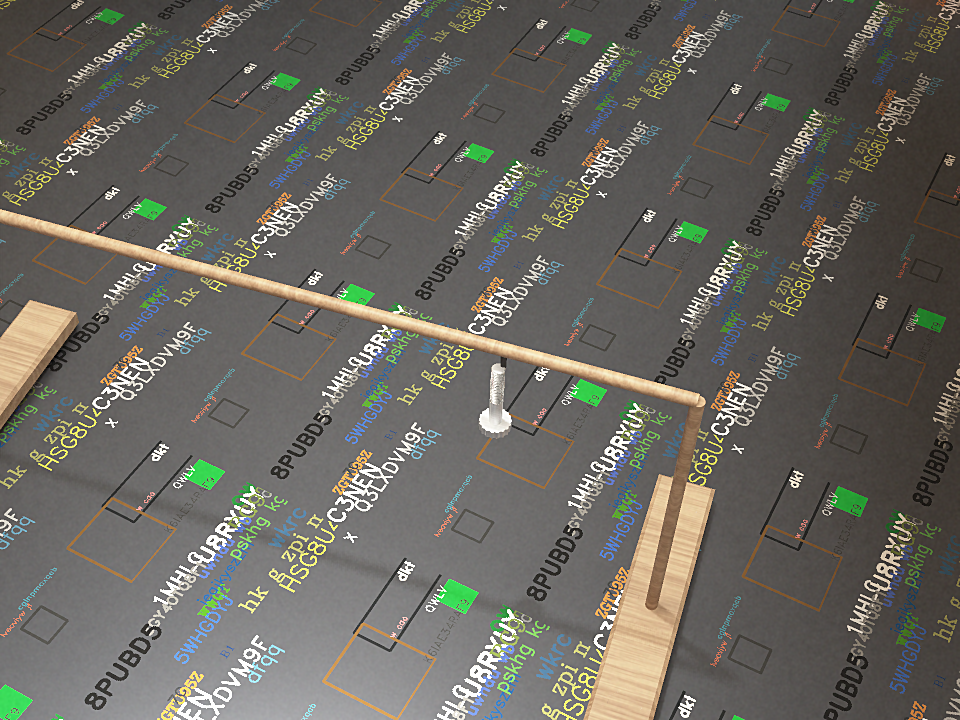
Estimate how far from the lens the bolt @ (495, 415) is. No need to be exact. Say it as you would aloud. Answer: twenty-three inches
How far off is the point at (725, 501) from whoever took this picture? No need to be exact. Say it as you would aloud. Answer: twenty-eight inches
Determine whether the point at (607, 74) is positioned farther from the camera than the point at (654, 669). Write 1 for yes and 0 for no. Answer: 1
From where this photo was taken, how far away is the point at (915, 412)? No need to be exact. Say it as you would aloud. Answer: thirty inches
Tell me the distance from the viewpoint to the point at (423, 558). No need to be exact. Say it as you would aloud. Answer: twenty-seven inches
At what distance from the camera does the point at (528, 361) appear? No need to be exact. Say it as you would aloud. Answer: twenty-two inches
Checking: how far is the point at (61, 345) from my camera right now? No need to be exact. Say it as you would aloud. Answer: thirty-one inches
